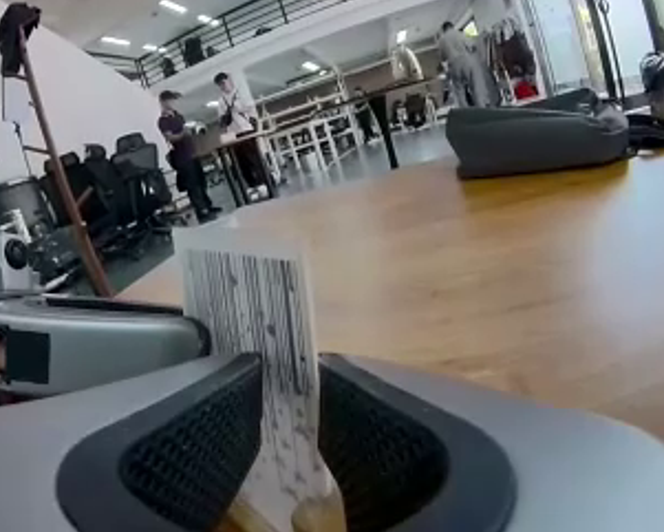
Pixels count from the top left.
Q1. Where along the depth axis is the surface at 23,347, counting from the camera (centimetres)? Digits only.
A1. 9.5

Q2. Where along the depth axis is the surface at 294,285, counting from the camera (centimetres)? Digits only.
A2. 10.7

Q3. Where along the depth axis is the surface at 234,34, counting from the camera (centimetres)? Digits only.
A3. 485.2

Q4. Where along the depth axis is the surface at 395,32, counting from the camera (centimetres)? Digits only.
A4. 496.8

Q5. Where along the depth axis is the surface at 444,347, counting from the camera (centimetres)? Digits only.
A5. 24.3

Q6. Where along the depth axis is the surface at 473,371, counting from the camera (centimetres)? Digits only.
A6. 21.4

